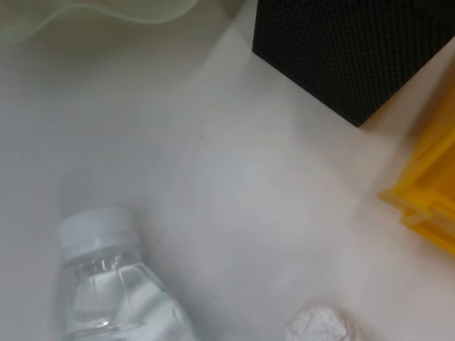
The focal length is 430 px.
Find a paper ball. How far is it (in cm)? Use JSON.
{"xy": [320, 327], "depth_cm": 20.4}
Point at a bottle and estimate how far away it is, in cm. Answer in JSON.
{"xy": [114, 285], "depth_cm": 18.7}
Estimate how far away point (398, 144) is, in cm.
22.3
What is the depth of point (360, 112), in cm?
20.4
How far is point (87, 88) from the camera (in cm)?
22.9
